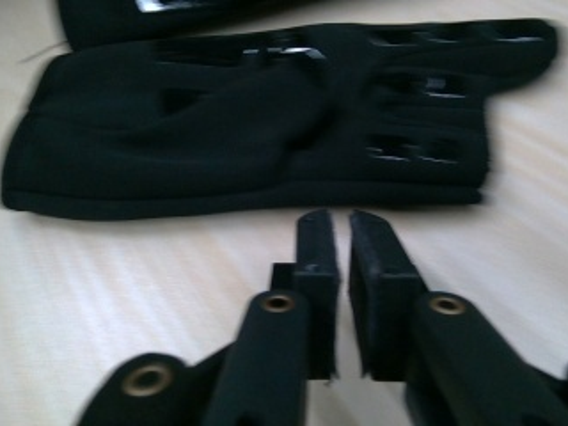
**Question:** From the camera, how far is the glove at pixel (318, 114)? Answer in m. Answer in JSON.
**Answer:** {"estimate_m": 0.140}

